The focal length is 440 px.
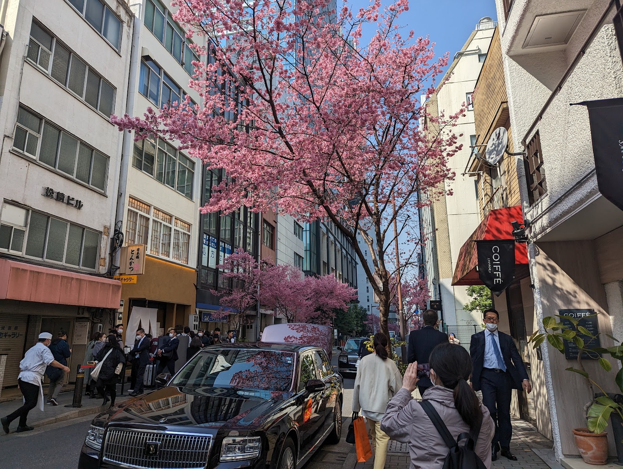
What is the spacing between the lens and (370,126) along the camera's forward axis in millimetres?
10641

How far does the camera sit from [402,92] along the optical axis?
33.1 feet

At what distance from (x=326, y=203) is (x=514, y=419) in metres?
5.69

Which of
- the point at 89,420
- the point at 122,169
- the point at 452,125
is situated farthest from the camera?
the point at 122,169

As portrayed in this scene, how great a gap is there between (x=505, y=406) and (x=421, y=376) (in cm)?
120

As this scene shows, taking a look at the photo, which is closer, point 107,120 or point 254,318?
point 107,120

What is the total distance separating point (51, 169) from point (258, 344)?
1197 cm

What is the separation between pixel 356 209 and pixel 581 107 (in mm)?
7153

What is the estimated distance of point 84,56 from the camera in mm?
16422

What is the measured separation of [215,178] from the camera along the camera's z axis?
95.6 feet

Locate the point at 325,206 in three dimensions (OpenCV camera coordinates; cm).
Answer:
(30, -57, 913)

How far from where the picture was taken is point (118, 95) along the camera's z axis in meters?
18.3

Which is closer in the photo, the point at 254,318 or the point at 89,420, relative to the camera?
the point at 89,420

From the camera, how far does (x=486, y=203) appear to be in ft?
42.4

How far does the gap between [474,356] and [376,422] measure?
5.57 ft

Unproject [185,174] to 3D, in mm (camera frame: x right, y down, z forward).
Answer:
(-7063, -3373, 24703)

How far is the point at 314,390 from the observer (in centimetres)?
566

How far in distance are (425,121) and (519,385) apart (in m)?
10.0

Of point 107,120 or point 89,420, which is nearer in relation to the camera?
point 89,420

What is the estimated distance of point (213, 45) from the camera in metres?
9.28

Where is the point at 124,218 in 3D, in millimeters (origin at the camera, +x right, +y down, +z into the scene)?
(-7877, -654, 18453)

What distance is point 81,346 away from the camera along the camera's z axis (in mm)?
15867

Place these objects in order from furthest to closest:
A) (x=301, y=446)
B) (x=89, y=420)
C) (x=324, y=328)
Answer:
1. (x=324, y=328)
2. (x=89, y=420)
3. (x=301, y=446)
